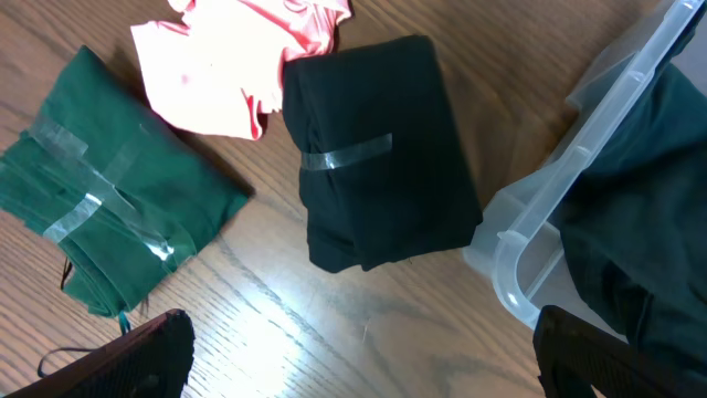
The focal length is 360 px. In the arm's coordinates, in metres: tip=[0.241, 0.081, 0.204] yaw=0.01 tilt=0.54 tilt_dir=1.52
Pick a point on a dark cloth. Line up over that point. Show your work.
Dark cloth: pixel (391, 205)
Where the gripper would land: (346, 262)
Error right in the picture ≈ 0.033 m
Error up in the picture ≈ 0.044 m
Picture right, in the arm's axes = (cos(yaw), sin(yaw)) = (cos(0.01), sin(0.01)) = (1.000, 0.010)
Picture up, in the arm's axes = (-sin(yaw), cos(yaw)) = (-0.010, 1.000)
Move = error right × picture right + error up × picture up = 0.033 × (1.000, 0.010) + 0.044 × (-0.010, 1.000) = (0.033, 0.044) m
New position = tip + move = (0.241, 0.081) + (0.033, 0.044) = (0.274, 0.125) m
Length of the move = √(0.033² + 0.044²) = 0.055 m
Lined up already (within 0.02 m)? 0.055 ≥ 0.02, so no
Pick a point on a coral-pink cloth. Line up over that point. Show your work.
Coral-pink cloth: pixel (212, 60)
Where the gripper would land: (346, 262)
Error right in the picture ≈ -0.110 m
Error up in the picture ≈ 0.161 m
Picture right, in the arm's axes = (cos(yaw), sin(yaw)) = (cos(0.01), sin(0.01)) = (1.000, 0.010)
Picture up, in the arm's axes = (-sin(yaw), cos(yaw)) = (-0.010, 1.000)
Move = error right × picture right + error up × picture up = -0.110 × (1.000, 0.010) + 0.161 × (-0.010, 1.000) = (-0.112, 0.160) m
New position = tip + move = (0.241, 0.081) + (-0.112, 0.160) = (0.129, 0.241) m
Length of the move = √((-0.112)² + 0.160²) = 0.195 m
Lined up already (within 0.02 m)? 0.195 ≥ 0.02, so no
